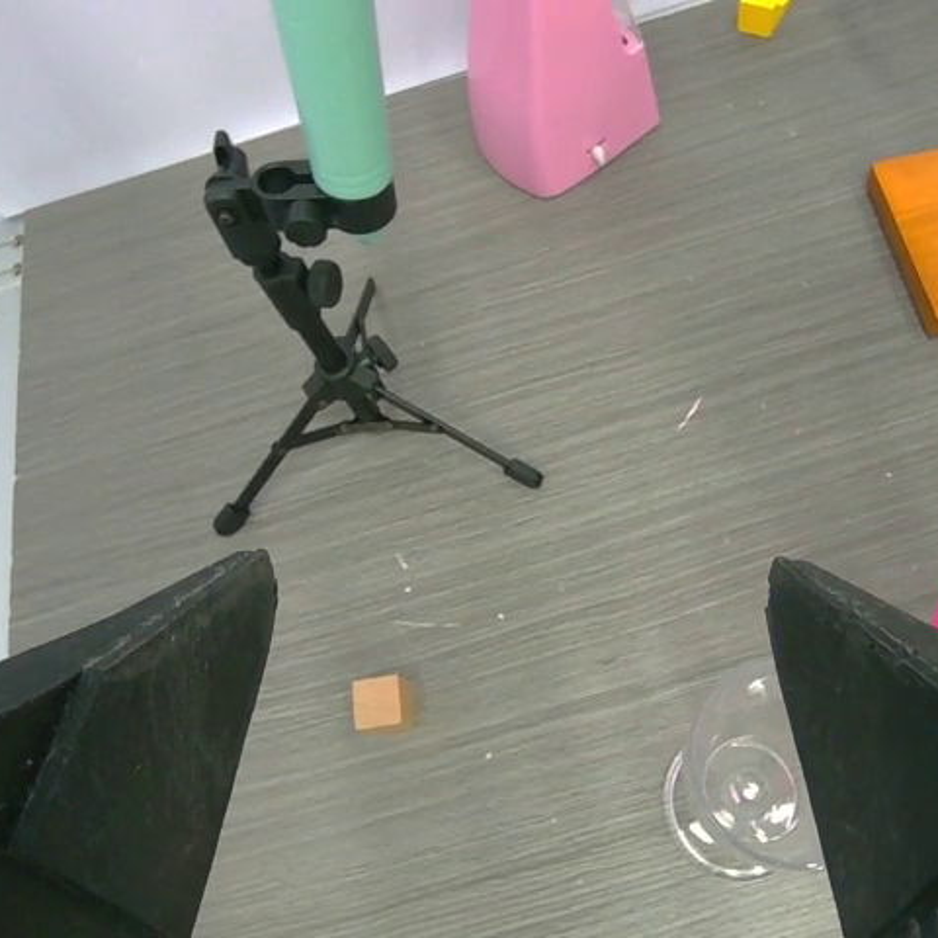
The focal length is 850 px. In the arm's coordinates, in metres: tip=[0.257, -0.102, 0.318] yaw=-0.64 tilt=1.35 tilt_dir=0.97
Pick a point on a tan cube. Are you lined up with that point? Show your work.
Tan cube: pixel (385, 694)
Where the gripper would land, going straight down: (611, 785)
Gap right in the image: about -0.110 m
Gap up in the image: about 0.043 m
Image right, in the arm's axes = (cos(yaw), sin(yaw)) = (cos(-0.64), sin(-0.64)) = (0.802, -0.597)
Image up, in the arm's axes = (-sin(yaw), cos(yaw)) = (0.597, 0.802)
Move = gap right * image right + gap up * image up = -0.110 * (0.802, -0.597) + 0.043 * (0.597, 0.802) = (-0.063, 0.100) m
Target = tip + move = (0.257, -0.102) + (-0.063, 0.100) = (0.194, -0.002) m
Distance to move = sqrt((-0.063)^2 + 0.100^2) = 0.118 m
Lined up (within 0.02 m)? 0.118 >= 0.02, so no
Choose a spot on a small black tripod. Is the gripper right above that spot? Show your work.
Small black tripod: pixel (272, 200)
Where the gripper would land, going straight down: (611, 785)
Gap right in the image: about -0.113 m
Gap up in the image: about 0.195 m
Image right, in the arm's axes = (cos(yaw), sin(yaw)) = (cos(-0.64), sin(-0.64)) = (0.802, -0.597)
Image up, in the arm's axes = (-sin(yaw), cos(yaw)) = (0.597, 0.802)
Move = gap right * image right + gap up * image up = -0.113 * (0.802, -0.597) + 0.195 * (0.597, 0.802) = (0.026, 0.224) m
Target = tip + move = (0.257, -0.102) + (0.026, 0.224) = (0.283, 0.122) m
Distance to move = sqrt(0.026^2 + 0.224^2) = 0.226 m
Lined up (within 0.02 m)? 0.226 >= 0.02, so no
